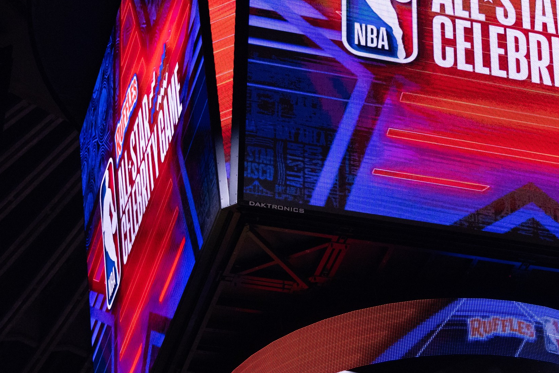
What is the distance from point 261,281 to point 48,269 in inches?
402

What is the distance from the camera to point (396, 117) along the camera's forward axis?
890 centimetres

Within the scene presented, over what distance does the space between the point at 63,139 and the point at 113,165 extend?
6.46m

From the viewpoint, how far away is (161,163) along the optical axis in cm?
1004

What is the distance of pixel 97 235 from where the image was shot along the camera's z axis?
41.4 ft

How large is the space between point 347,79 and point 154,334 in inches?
115

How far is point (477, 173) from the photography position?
29.0ft

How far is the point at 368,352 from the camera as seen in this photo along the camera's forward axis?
9107 millimetres

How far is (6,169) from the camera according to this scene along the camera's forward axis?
59.6ft

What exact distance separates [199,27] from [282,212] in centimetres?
200

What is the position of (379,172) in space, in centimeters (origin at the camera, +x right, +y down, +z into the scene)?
(78, -11, 865)

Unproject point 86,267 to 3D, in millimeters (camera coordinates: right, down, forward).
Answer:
(-2346, 992, 14003)

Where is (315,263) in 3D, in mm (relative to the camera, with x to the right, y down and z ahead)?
(306, 643, 9268)

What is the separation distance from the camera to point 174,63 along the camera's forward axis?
10068 millimetres

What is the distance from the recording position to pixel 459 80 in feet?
30.2

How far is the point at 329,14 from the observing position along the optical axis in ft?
30.1

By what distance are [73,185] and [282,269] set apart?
9760mm

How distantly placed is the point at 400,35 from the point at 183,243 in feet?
8.21
